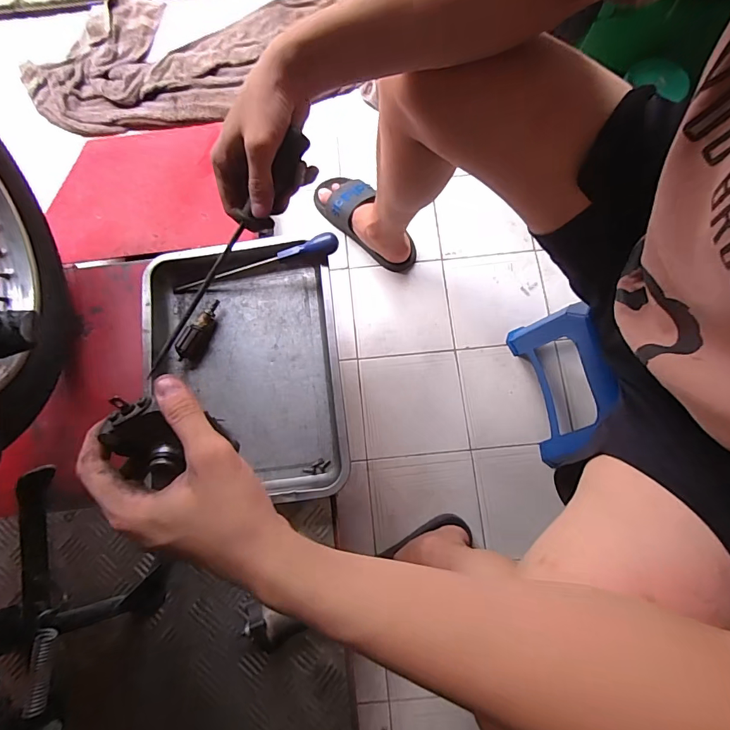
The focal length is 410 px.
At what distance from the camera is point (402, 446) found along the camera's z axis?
79.1 centimetres

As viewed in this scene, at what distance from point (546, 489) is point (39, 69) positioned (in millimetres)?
1447

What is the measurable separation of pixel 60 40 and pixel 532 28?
130.3cm

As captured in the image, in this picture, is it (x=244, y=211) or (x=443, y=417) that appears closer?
(x=244, y=211)

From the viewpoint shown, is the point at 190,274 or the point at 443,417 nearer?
the point at 190,274

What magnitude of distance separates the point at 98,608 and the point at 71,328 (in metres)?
0.409

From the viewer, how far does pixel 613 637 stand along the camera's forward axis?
0.194 m

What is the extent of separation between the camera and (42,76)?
0.964m

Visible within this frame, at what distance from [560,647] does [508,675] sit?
1.11 inches

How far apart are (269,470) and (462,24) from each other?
55.0 cm

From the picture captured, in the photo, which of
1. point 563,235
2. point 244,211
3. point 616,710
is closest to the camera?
point 616,710

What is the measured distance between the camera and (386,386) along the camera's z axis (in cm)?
81.8

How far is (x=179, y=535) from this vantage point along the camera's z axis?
0.705 ft

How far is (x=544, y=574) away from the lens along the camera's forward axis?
0.955 feet

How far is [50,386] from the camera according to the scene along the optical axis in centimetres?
57.6

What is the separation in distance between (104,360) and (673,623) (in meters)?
0.755

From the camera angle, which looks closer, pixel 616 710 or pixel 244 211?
pixel 616 710

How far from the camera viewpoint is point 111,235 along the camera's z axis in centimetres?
73.5

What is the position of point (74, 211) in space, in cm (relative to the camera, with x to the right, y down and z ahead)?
(-55.3, -29.2, 78.0)

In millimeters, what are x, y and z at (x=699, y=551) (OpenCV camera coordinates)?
(231, 129, 283)

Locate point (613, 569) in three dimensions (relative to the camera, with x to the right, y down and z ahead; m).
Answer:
(0.169, 0.139, 0.280)

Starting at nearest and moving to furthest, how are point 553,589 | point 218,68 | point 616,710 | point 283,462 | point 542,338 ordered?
point 616,710 → point 553,589 → point 283,462 → point 542,338 → point 218,68

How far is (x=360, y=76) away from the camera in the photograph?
349 mm
